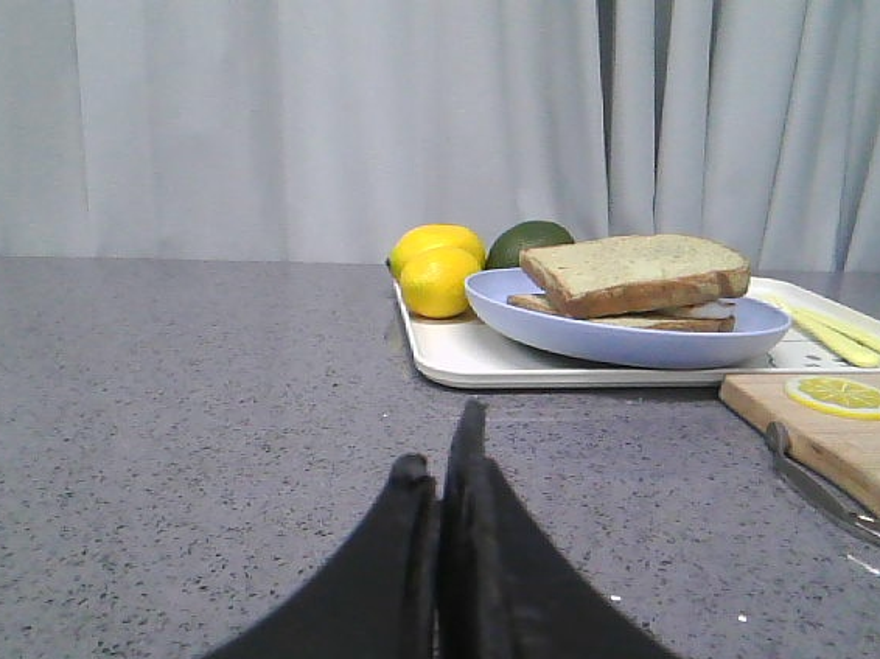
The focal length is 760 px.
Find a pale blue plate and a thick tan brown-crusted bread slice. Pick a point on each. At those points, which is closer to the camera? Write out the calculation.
Pale blue plate: at (726, 353), depth ≈ 46.2 cm
Thick tan brown-crusted bread slice: at (613, 275), depth ≈ 51.1 cm
Comparison: 46.2 < 51.1
Closer: pale blue plate
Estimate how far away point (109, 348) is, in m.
0.503
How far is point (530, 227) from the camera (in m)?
0.664
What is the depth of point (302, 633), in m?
0.069
